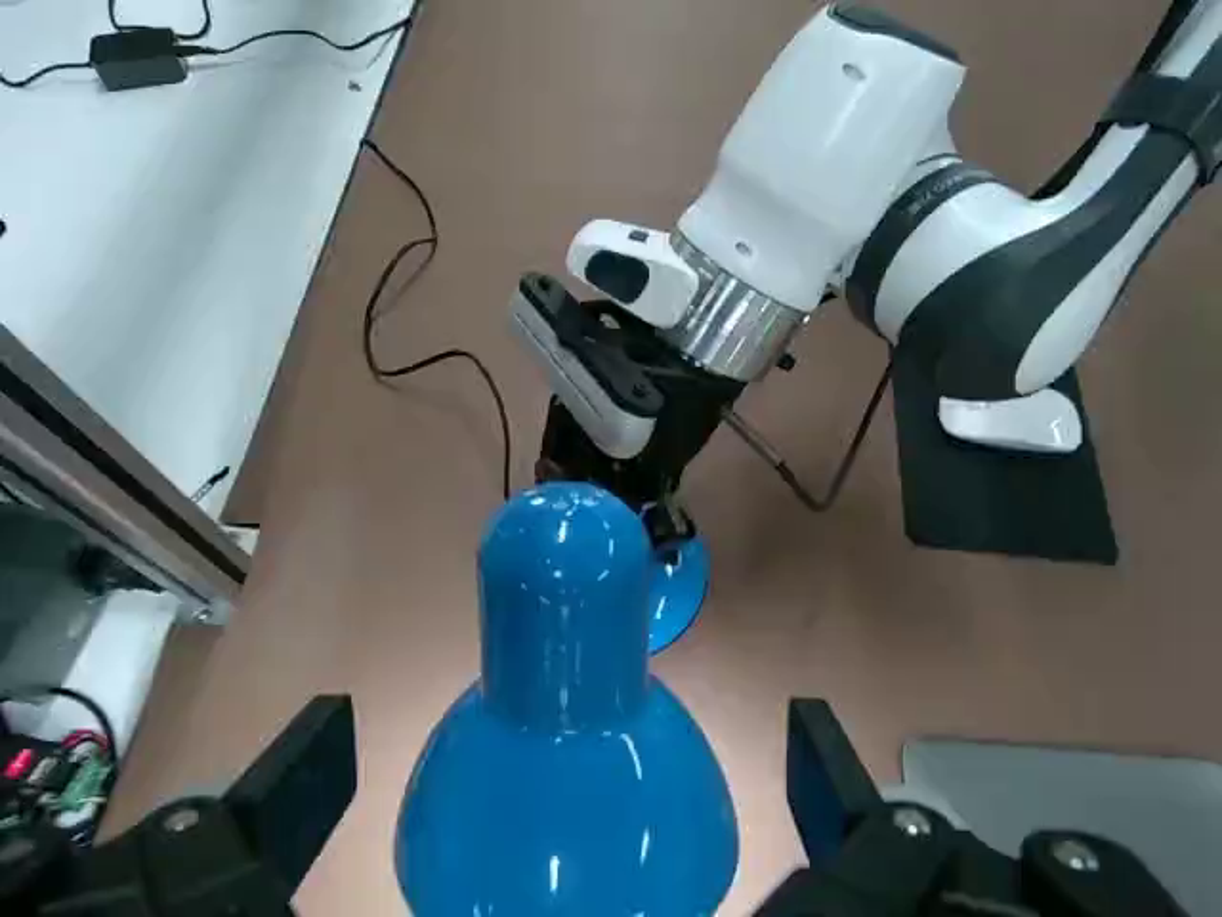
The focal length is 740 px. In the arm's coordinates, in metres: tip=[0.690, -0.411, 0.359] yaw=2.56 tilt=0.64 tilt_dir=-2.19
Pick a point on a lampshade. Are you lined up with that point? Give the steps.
Lampshade: pixel (568, 767)
Going straight down, the gripper lands at: (577, 719)
Gap right in the picture ≈ -0.002 m
Gap up in the picture ≈ -0.010 m
Picture right, in the arm's axes = (cos(yaw), sin(yaw)) = (cos(2.56), sin(2.56)) = (-0.836, 0.549)
Picture up, in the arm's axes = (-sin(yaw), cos(yaw)) = (-0.549, -0.836)
Move = gap right × picture right + gap up × picture up = -0.002 × (-0.836, 0.549) + (-0.010) × (-0.549, -0.836) = (0.007, 0.007) m
Target = tip + move = (0.690, -0.411) + (0.007, 0.007) = (0.697, -0.404) m
Length of the move = √(0.007² + 0.007²) = 0.010 m
Lined up (within 0.02 m)? 0.010 < 0.02, so yes
